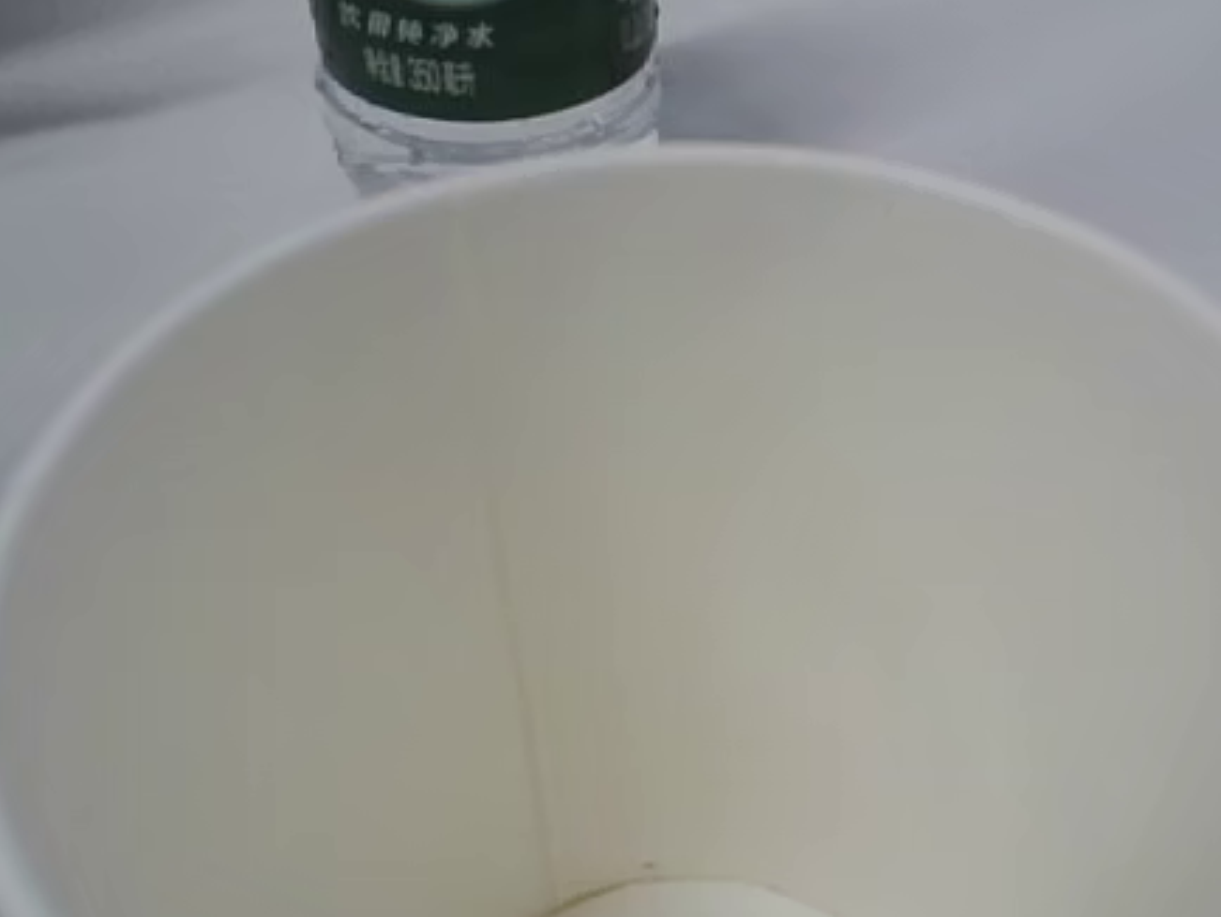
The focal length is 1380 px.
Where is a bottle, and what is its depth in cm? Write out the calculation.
Position in the image: (462, 57)
Edges: (319, 71), (654, 71)
Size in pixels = 654 - 319 = 335 px
Real size ~ 6.2 cm
Distance from the camera = focal length * real size / size in pixels = 1380 * 6.2 / 335 = 25.5 cm
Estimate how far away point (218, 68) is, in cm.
36.5
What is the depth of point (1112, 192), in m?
0.310
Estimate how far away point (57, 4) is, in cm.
40.0
